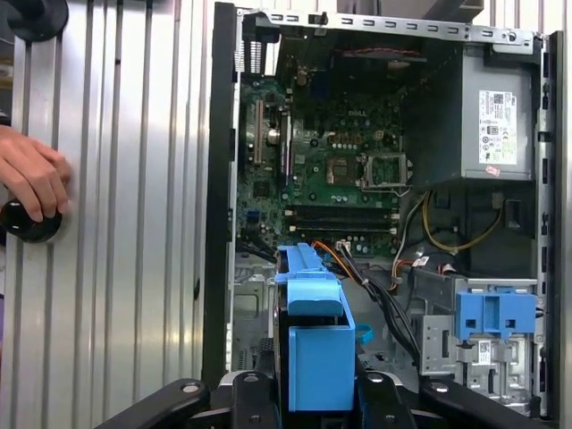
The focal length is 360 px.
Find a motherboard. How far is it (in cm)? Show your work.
Pixel: (324, 169)
Edge pixels: (314, 239), (328, 95)
Apparent size = √((328 − 314)² + (239 − 95)²) = 145 px
Real size ≈ 20.5 cm
Depth = focal length × real size ÷ apparent size = 360 × 20.5 ÷ 145 = 50.9 cm
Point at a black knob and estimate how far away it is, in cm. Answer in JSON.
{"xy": [16, 222], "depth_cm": 43.0}
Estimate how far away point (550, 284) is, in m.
0.363
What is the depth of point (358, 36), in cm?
35.3
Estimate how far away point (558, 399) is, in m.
0.357
